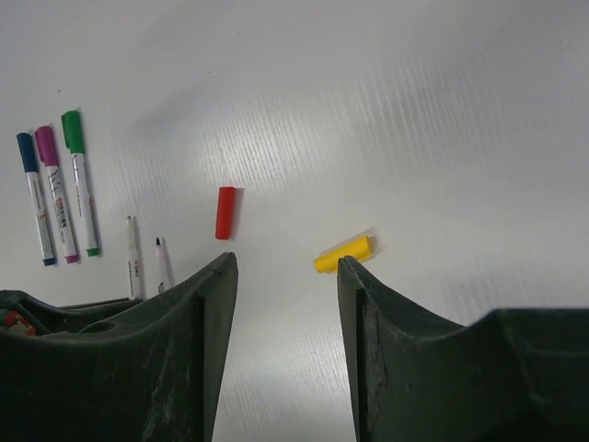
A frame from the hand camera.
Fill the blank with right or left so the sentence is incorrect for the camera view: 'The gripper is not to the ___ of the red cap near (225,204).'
right

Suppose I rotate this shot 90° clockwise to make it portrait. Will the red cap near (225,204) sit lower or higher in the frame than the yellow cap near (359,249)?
higher

